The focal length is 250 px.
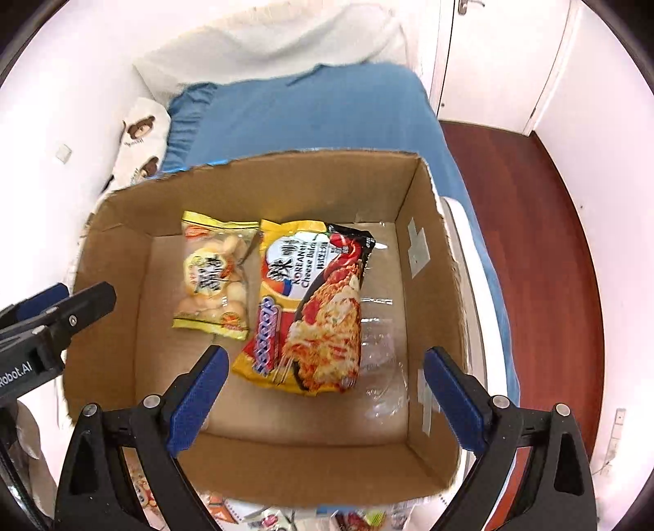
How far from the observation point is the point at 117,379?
8.13 inches

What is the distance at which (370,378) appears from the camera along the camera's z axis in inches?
8.77

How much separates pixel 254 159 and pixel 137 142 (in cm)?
122.7

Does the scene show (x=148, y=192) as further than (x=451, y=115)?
No

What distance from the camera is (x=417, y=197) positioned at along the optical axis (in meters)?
0.198

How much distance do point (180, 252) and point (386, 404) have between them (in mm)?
292

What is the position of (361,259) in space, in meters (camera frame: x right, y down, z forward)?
(0.036, -0.019, 0.235)

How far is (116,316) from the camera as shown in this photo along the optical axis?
22.2cm

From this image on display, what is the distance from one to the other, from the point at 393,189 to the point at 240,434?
28.9 centimetres

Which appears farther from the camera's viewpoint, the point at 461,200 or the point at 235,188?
the point at 461,200

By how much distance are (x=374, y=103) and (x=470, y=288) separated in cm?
92.4

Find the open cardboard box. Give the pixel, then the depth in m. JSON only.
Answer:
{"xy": [425, 244], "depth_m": 0.189}

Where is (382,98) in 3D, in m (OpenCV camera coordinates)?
(0.246, -0.744, 0.821)

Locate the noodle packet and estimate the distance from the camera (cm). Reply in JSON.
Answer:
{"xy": [314, 306], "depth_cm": 21.9}

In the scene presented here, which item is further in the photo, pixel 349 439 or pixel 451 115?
pixel 451 115

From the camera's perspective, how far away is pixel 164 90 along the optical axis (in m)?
0.983

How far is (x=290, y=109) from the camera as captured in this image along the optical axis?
880 mm

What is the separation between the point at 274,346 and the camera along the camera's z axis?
0.701ft

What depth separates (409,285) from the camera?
225 mm

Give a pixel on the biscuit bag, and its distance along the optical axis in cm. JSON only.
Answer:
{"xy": [214, 278], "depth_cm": 23.9}
